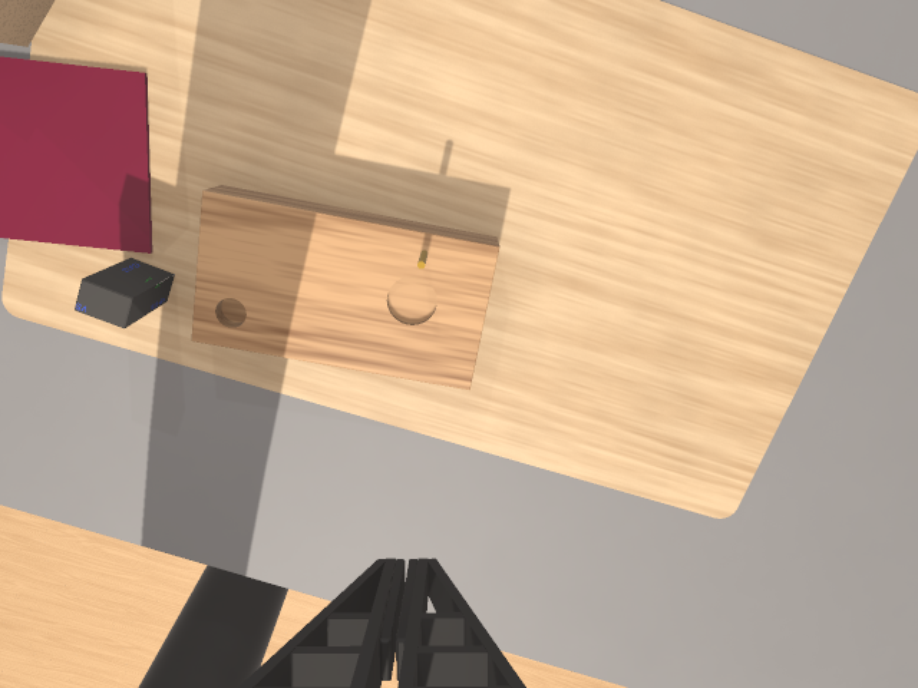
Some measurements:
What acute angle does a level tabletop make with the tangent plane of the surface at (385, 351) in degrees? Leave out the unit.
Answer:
0
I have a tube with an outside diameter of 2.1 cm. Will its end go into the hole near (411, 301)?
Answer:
Yep
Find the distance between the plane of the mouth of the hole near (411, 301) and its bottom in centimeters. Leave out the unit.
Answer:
0.4
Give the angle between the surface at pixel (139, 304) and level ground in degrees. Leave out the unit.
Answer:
90
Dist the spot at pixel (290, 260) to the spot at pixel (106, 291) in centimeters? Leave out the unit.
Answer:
10.4
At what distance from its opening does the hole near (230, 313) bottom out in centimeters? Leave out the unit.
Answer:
1.2
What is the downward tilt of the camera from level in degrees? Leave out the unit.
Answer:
72
